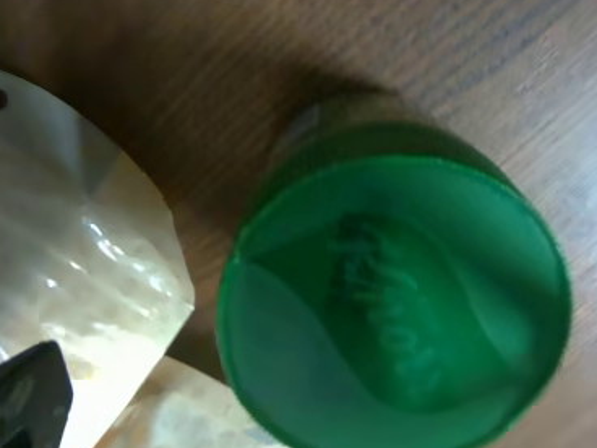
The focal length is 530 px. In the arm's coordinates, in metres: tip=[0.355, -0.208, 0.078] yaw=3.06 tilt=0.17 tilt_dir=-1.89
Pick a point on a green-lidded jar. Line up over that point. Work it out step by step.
Green-lidded jar: at (395, 314)
Where the gripper would land: (343, 354)
Error right in the picture ≈ 0.009 m
Error up in the picture ≈ 0.009 m
Picture right, in the arm's axes = (cos(yaw), sin(yaw)) = (cos(3.06), sin(3.06)) = (-0.997, 0.082)
Picture up, in the arm's axes = (-sin(yaw), cos(yaw)) = (-0.082, -0.997)
Move = error right × picture right + error up × picture up = 0.009 × (-0.997, 0.082) + 0.009 × (-0.082, -0.997) = (-0.010, -0.008) m
Target = tip + move = (0.355, -0.208) + (-0.010, -0.008) = (0.345, -0.216) m
Distance to move = √((-0.010)² + (-0.008)²) = 0.013 m
Lined up to begin with (within 0.02 m)? 0.013 < 0.02, so yes
